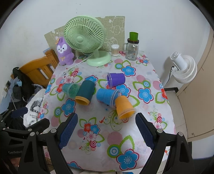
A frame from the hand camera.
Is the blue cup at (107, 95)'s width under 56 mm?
no
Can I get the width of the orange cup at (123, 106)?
60 mm
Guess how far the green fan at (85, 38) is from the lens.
305 mm
